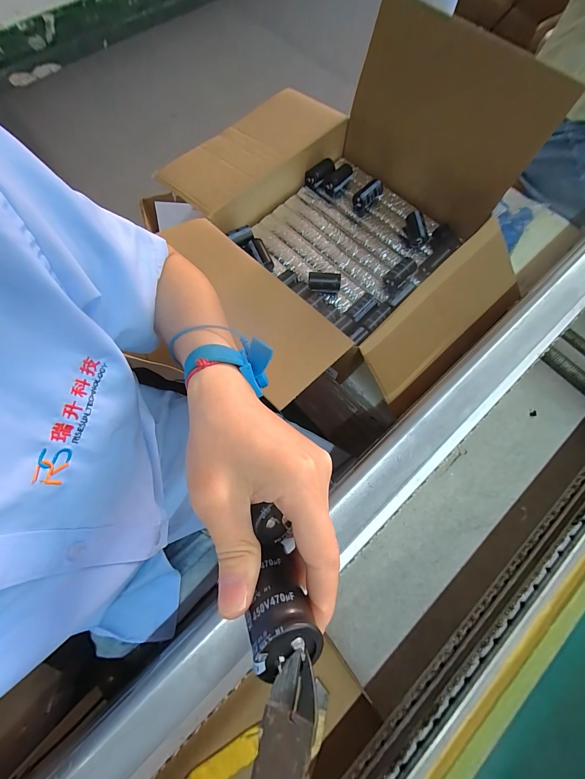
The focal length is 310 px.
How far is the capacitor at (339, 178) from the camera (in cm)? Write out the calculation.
Endpoints: (325, 191), (352, 166)
Real span ≈ 6.7 cm
Apparent span = sqrt((352 - 325)^2 + (191 - 166)^2) = 37 px
Distance from the camera = focal length * real span / apparent span = 310 * 6.7 / 37 = 56.1 cm
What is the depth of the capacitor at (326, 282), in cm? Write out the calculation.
Endpoints: (307, 281), (341, 284)
Real span ≈ 5.4 cm
Apparent span = sqrt((341 - 307)^2 + (284 - 281)^2) = 34 px
Distance from the camera = focal length * real span / apparent span = 310 * 5.4 / 34 = 49.2 cm
